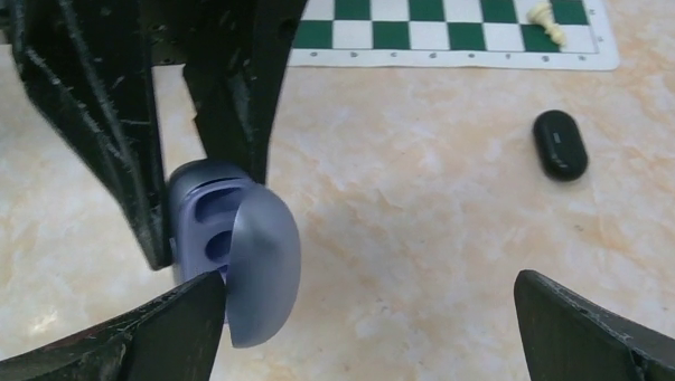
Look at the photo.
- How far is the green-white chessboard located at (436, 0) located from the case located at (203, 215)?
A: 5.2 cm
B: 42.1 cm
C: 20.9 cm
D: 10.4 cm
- B: 42.1 cm
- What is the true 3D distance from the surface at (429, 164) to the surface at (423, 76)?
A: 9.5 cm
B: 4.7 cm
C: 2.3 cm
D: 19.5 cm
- A: 9.5 cm
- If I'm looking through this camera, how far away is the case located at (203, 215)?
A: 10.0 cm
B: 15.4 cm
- B: 15.4 cm
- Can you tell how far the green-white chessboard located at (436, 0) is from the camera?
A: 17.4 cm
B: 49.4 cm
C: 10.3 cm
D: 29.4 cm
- B: 49.4 cm
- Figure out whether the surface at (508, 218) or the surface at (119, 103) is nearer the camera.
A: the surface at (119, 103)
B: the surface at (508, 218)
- A: the surface at (119, 103)
